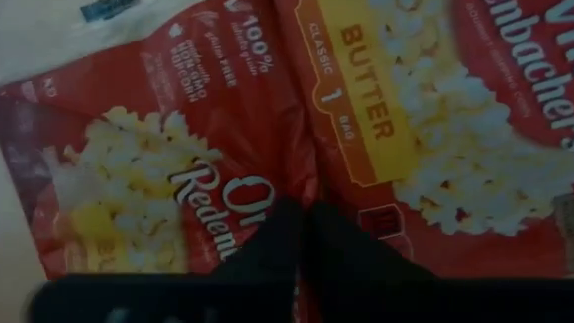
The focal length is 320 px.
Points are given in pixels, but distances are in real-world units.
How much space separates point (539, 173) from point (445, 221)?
0.031 metres

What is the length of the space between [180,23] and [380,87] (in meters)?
0.068

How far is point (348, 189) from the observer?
10.3 cm

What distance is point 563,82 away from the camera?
0.094 meters

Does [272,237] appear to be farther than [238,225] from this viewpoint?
No

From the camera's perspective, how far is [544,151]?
0.097 metres

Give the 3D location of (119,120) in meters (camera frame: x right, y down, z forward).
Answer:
(-0.058, -0.014, 0.109)

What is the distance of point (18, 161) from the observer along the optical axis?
0.114 metres

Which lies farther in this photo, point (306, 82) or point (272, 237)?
point (306, 82)

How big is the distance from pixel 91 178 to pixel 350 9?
10.4 cm

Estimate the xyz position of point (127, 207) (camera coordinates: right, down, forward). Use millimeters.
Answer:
(-56, 16, 111)

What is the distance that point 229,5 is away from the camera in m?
0.102

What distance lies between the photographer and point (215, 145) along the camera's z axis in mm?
106

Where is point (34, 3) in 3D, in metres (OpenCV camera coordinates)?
(-0.089, -0.056, 0.109)

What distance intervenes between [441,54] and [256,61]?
0.056 m

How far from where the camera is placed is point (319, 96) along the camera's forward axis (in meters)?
0.101

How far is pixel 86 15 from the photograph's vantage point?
0.357 feet

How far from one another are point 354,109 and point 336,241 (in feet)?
0.143

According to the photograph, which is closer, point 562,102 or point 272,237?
point 272,237

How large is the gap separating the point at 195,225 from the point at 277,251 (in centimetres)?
5.1

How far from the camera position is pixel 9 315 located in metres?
0.122
